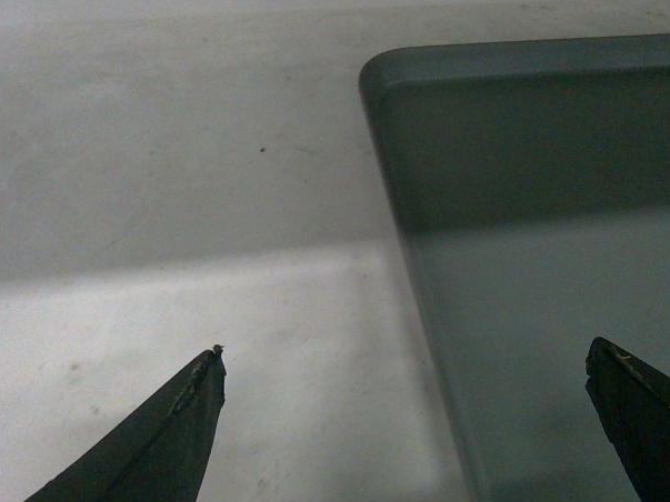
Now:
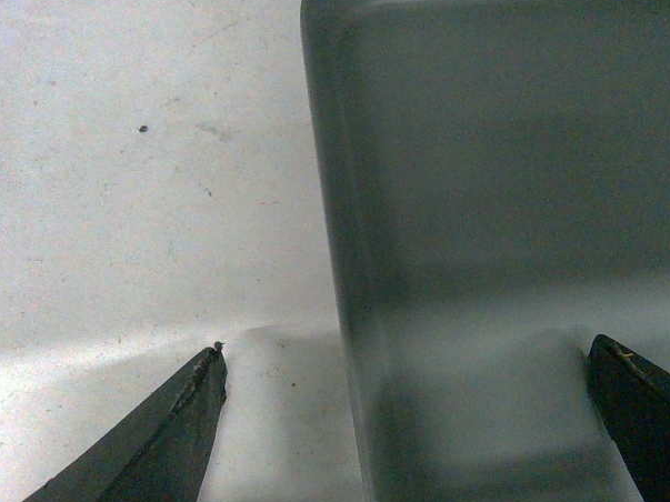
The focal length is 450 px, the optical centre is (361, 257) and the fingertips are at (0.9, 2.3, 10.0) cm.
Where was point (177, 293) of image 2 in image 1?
[291, 231]
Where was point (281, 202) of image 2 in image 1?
[352, 185]
